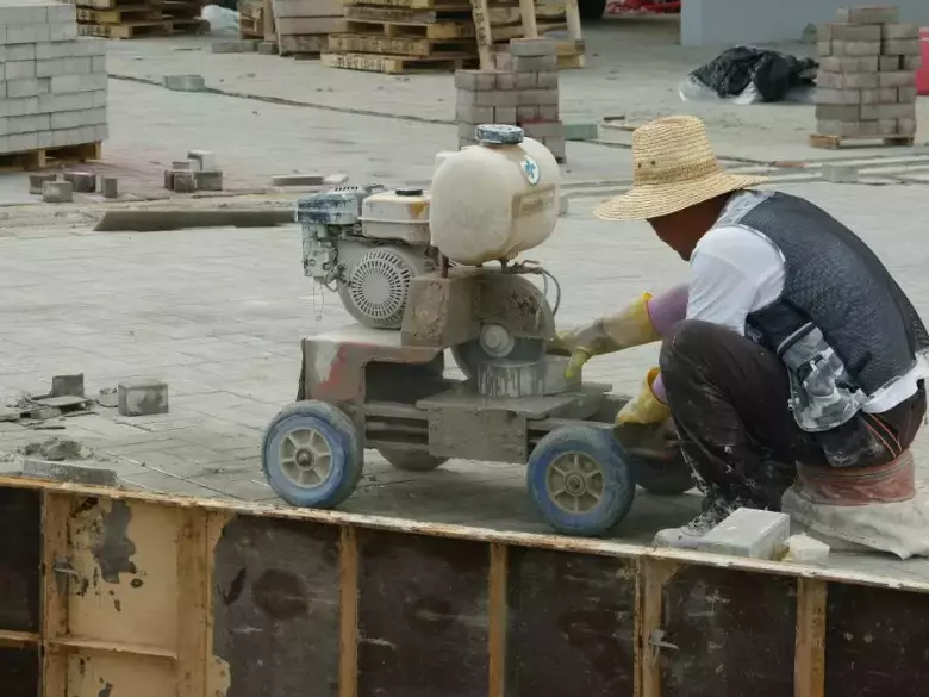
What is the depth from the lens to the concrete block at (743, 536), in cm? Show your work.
Edge pixels: (703, 535), (785, 547)
Real size parallel to the image plane ≈ 21.0 cm
Size in the image = √((785 - 703)² + (547 - 535)²) = 83 px
Focal length ≈ 1990 px
Depth = focal length × real size / size in the image = 1990 × 21.0 / 83 = 503.5 cm
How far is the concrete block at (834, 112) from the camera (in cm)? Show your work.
Edge pixels: (814, 112), (859, 112)
Real size parallel to the image plane ≈ 37.2 cm
Size in the image = 859 - 814 = 45 px
Depth = focal length × real size / size in the image = 1990 × 37.2 / 45 = 1645.1 cm
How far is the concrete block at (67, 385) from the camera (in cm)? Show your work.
Edge pixels: (51, 385), (84, 385)
Real size parallel to the image plane ≈ 13.6 cm
Size in the image = 84 - 51 = 33 px
Depth = focal length × real size / size in the image = 1990 × 13.6 / 33 = 820.1 cm
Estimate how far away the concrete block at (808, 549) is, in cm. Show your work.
Edge pixels: (785, 547), (830, 551)
Real size parallel to the image plane ≈ 11.6 cm
Size in the image = √((830 - 785)² + (551 - 547)²) = 45 px
Depth = focal length × real size / size in the image = 1990 × 11.6 / 45 = 513.0 cm
